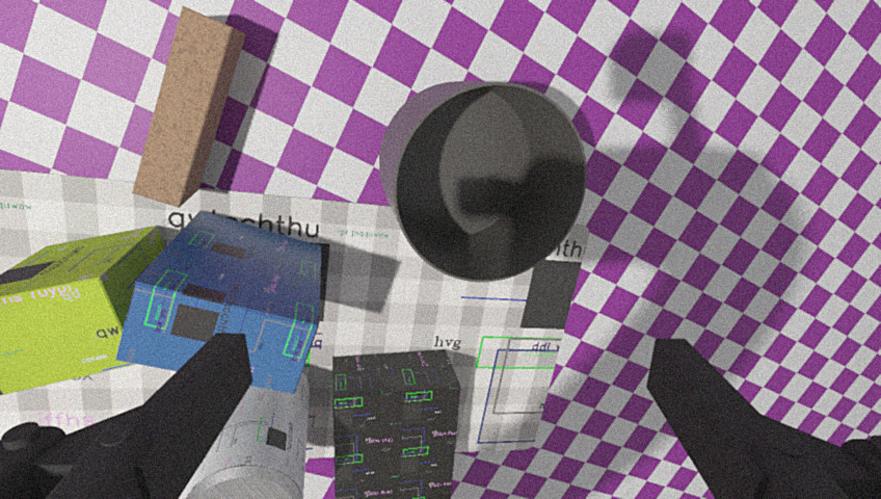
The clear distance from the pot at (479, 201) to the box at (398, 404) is 100 millimetres.
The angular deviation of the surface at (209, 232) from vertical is 0°.
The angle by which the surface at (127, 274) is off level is 90°.
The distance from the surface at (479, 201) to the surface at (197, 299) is 212 millimetres.
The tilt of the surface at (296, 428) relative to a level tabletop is 90°.
